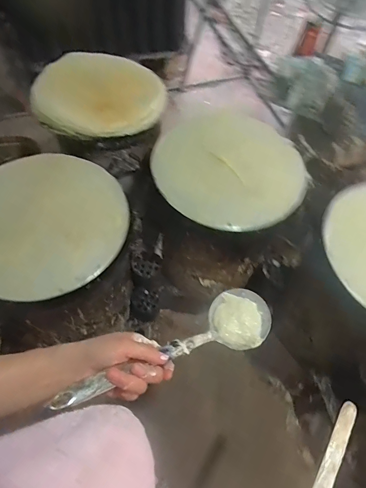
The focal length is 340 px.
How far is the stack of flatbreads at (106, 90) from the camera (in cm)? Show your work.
Opposite edges: (29, 95), (166, 95)
Physical size ≈ 38.9 cm
Apparent size = 166 - 29 = 137 px
Distance from the camera = focal length × physical size / apparent size = 340 × 38.9 / 137 = 96.5 cm
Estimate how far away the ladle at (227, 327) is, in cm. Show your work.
Opposite edges: (50, 402), (270, 330)
Physical size ≈ 30.6 cm
Apparent size = √((270 - 50)² + (402 - 330)²) = 231 px
Distance from the camera = focal length × physical size / apparent size = 340 × 30.6 / 231 = 45.0 cm
